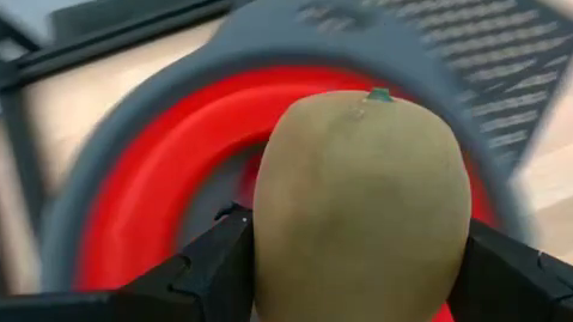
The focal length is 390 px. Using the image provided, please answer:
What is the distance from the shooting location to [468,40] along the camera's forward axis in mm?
249

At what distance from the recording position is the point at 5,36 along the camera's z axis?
381mm

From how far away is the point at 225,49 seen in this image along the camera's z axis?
16.7 cm

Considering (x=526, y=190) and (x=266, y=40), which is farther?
(x=526, y=190)

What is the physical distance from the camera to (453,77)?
246mm

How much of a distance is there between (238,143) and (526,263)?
163 mm

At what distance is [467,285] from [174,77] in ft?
0.449

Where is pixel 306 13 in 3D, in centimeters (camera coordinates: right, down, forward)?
(0.9, -6.5, 16.8)

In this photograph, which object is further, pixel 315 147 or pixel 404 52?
pixel 404 52

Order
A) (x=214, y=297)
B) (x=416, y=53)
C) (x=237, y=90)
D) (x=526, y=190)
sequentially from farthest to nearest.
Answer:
(x=526, y=190) → (x=237, y=90) → (x=416, y=53) → (x=214, y=297)

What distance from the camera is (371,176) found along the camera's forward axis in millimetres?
74

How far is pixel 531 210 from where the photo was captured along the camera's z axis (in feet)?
1.197

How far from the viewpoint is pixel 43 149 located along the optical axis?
1.279 ft

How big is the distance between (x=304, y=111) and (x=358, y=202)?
0.025 metres

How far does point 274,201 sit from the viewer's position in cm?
8.1

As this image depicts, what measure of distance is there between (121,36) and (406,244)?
385mm

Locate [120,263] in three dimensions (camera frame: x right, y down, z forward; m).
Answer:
(-0.077, 0.047, 0.185)

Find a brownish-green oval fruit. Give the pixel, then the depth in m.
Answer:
(361, 230), 0.075 m
